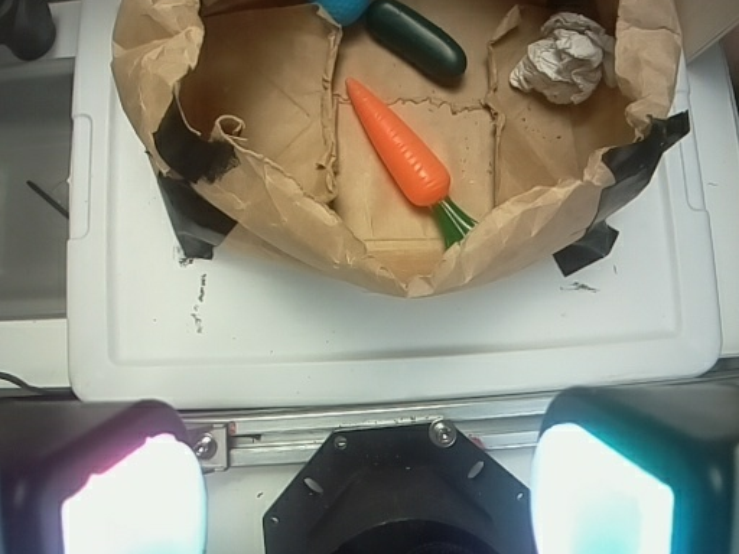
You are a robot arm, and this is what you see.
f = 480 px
How far is pixel 731,295 located from pixel 338,94? Report lengths in centimetres. -> 29.4 cm.
What's the distance from my viewpoint to pixel 59,45? Report lengths in centimetres. -> 31.9 cm.
depth of pixel 492,136
Report lengths in centimetres. -> 30.4 cm.
